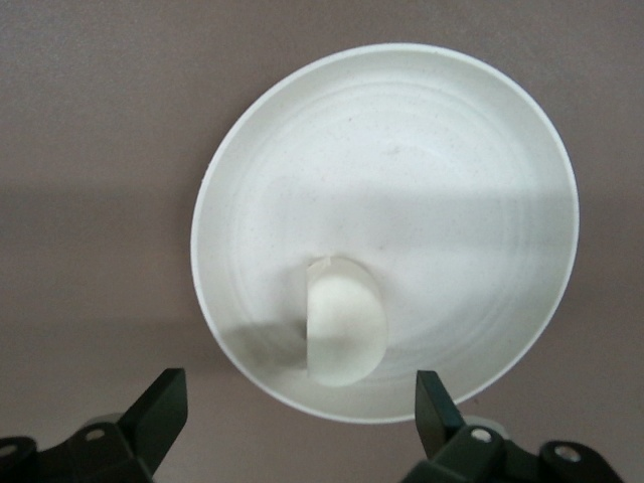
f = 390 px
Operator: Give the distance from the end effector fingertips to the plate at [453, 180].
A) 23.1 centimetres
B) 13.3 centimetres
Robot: B) 13.3 centimetres
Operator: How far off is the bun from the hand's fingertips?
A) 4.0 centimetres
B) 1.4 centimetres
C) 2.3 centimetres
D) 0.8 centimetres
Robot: A) 4.0 centimetres
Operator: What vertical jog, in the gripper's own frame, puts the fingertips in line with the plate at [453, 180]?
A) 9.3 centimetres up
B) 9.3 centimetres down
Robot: A) 9.3 centimetres up
